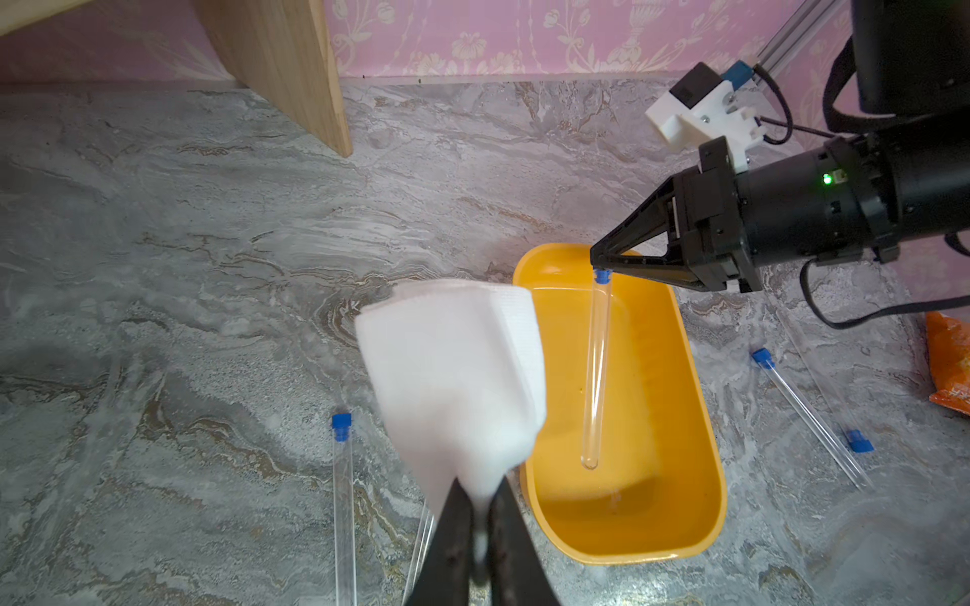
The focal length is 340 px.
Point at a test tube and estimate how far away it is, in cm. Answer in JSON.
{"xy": [596, 377], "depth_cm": 34.5}
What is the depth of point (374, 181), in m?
0.405
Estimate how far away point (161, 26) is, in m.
0.381
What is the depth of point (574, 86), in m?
0.540
